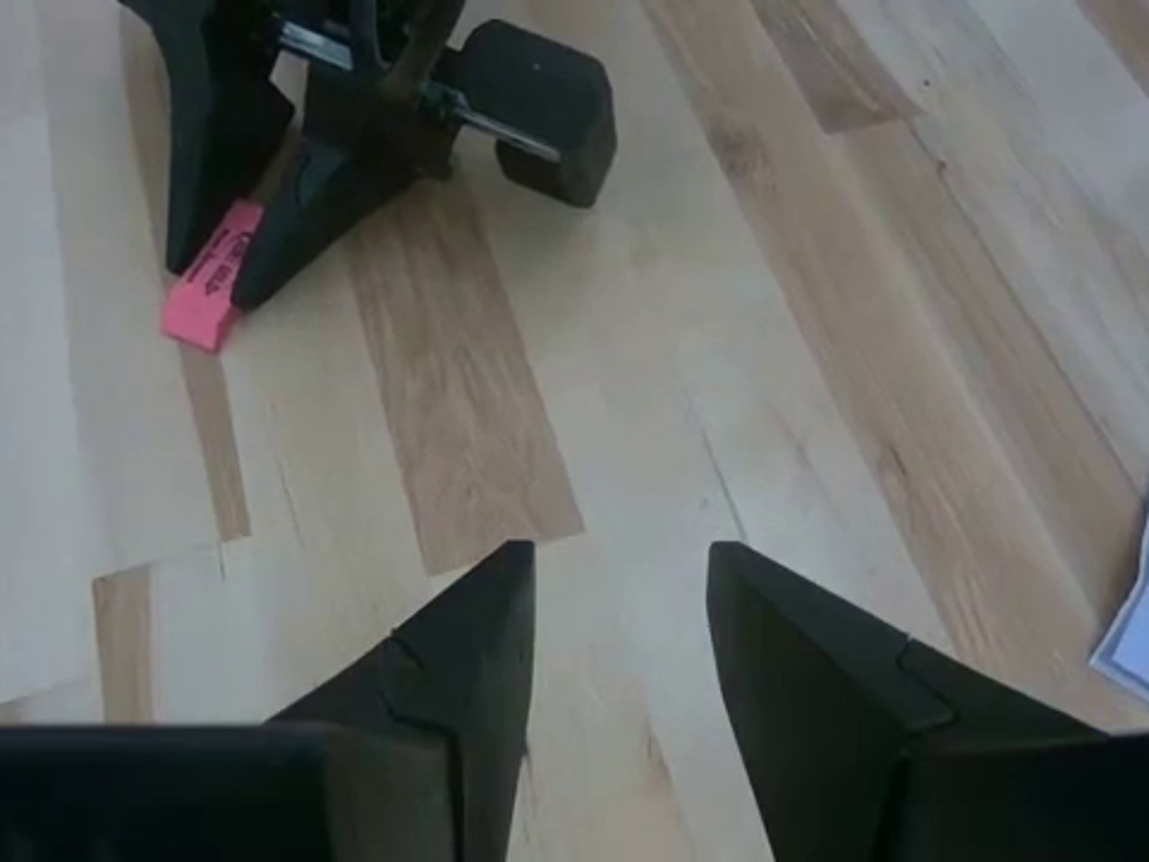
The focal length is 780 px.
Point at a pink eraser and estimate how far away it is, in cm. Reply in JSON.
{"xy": [199, 314], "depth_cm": 23.9}
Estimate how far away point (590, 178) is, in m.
0.23
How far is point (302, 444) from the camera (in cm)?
22.9
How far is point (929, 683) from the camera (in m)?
0.07
